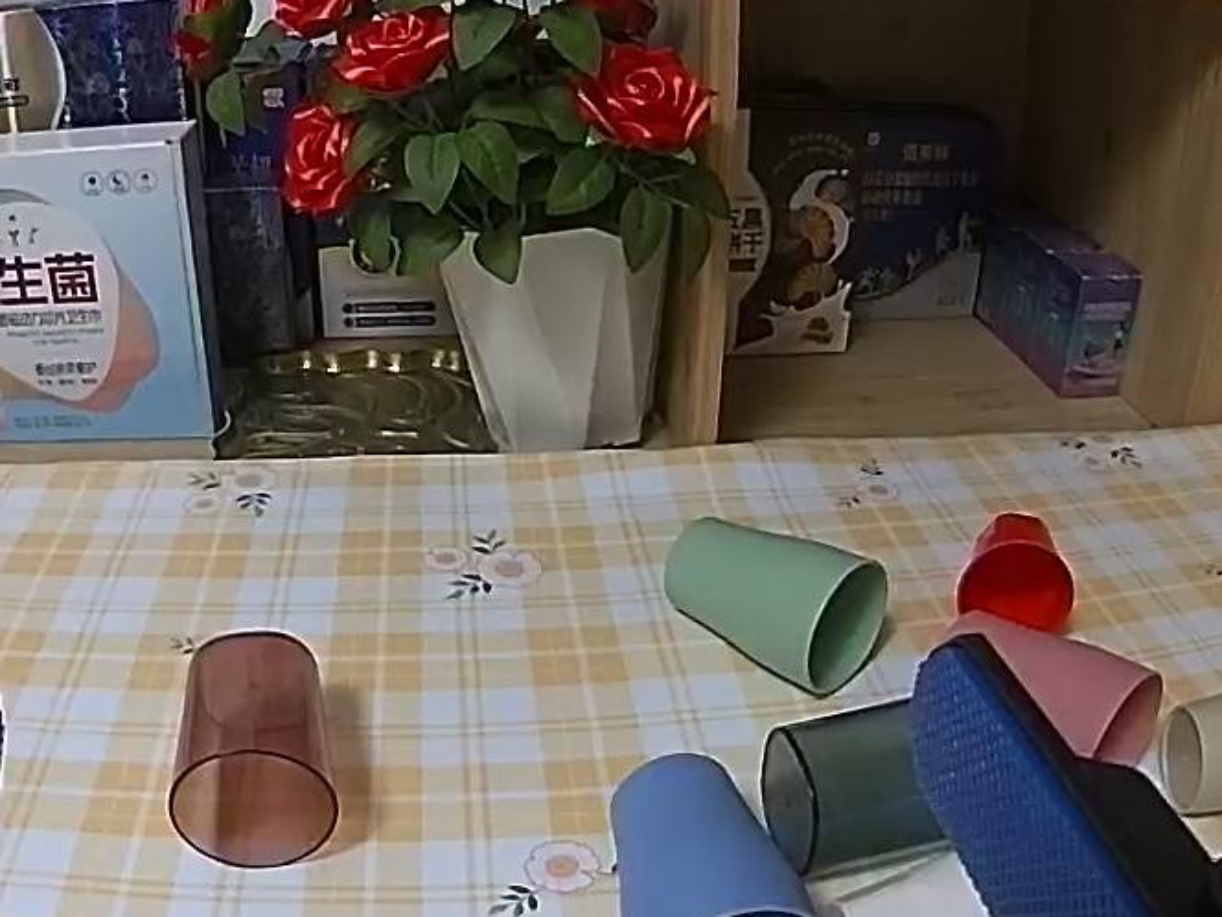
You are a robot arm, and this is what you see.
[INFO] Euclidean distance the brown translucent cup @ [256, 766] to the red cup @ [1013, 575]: 16 in
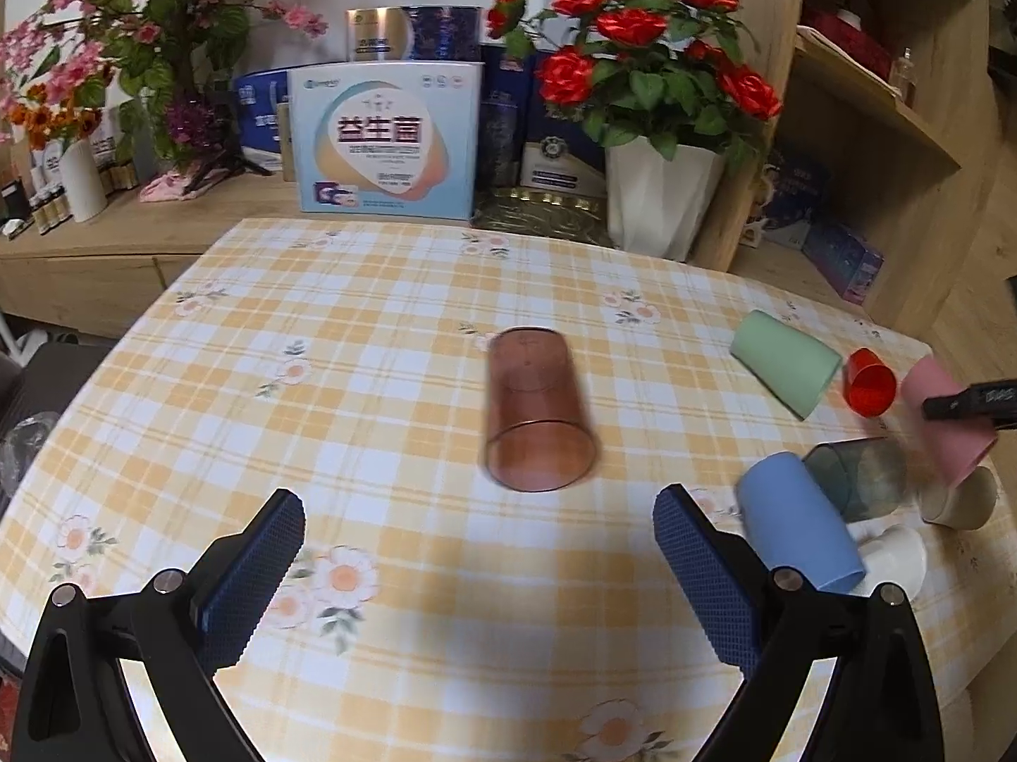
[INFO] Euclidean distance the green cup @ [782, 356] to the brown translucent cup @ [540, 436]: 10 in
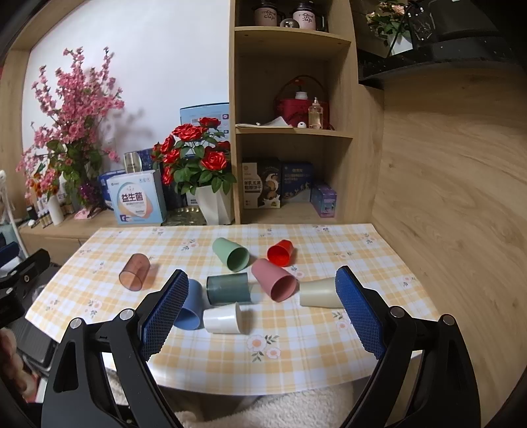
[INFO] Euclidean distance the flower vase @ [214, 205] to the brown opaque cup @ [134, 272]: 16 in
